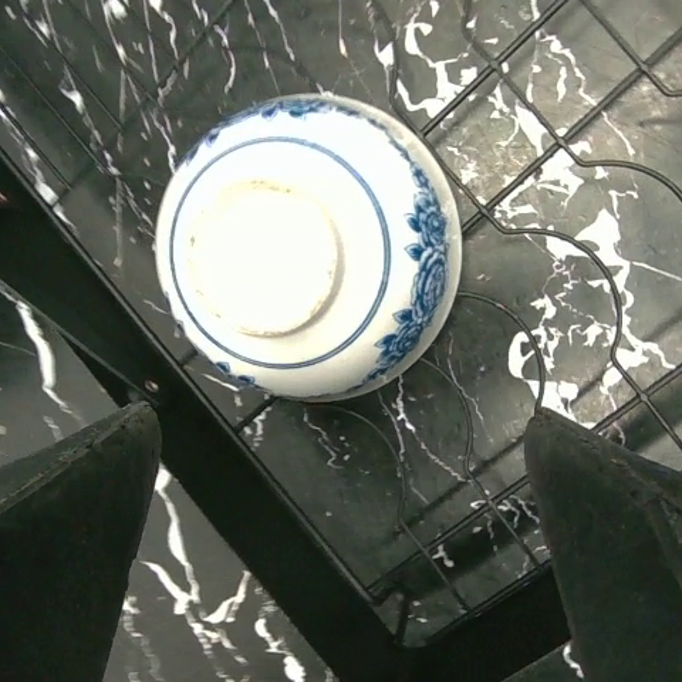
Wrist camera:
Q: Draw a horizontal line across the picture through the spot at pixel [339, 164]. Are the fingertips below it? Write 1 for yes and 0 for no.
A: 1
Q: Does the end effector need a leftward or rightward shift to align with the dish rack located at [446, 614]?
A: right
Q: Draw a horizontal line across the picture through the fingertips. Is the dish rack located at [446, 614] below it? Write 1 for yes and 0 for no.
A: 1
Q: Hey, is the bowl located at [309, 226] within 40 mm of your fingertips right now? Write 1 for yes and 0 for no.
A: 0
